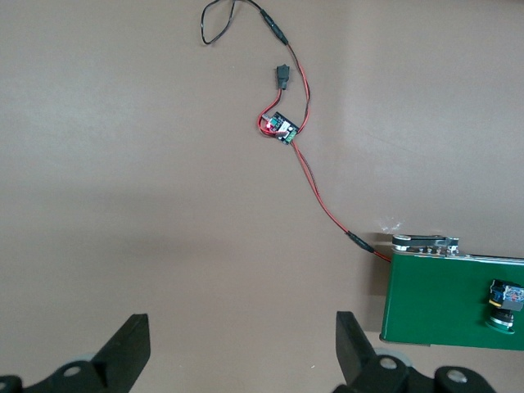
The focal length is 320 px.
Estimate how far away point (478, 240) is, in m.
0.573
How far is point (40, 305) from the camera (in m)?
0.582
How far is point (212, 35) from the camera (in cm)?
52.5
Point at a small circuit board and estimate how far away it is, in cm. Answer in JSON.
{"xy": [279, 124], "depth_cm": 53.4}
